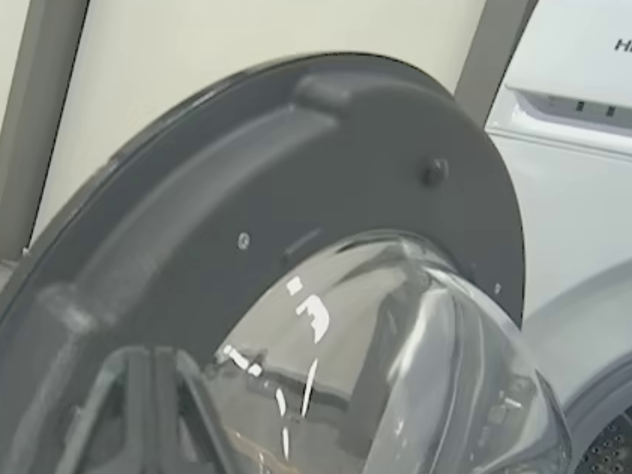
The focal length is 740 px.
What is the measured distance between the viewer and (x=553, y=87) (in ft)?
2.202

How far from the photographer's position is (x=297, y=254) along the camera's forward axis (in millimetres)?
344

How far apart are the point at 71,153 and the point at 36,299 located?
95.35 inches

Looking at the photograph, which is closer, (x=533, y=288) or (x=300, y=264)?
(x=300, y=264)

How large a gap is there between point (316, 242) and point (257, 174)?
53mm

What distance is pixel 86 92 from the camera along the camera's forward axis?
254.1cm

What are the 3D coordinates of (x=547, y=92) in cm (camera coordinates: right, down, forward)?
(19.0, -11.8, 67.2)

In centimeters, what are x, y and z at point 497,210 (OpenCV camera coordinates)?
(11.5, -1.5, 50.0)

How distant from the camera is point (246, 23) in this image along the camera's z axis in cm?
216.1

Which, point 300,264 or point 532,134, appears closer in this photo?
point 300,264

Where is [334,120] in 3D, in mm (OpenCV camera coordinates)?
(8, -52, 349)

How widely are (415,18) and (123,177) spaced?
1.673 m

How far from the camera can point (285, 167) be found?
1.084ft

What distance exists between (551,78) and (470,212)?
255 mm

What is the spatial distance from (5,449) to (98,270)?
77mm

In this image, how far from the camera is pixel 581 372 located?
66.4 cm

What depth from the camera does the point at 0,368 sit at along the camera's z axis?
10.20 inches

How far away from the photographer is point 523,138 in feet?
2.258

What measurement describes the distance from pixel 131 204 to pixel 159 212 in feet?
0.039

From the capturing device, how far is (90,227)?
0.907 feet
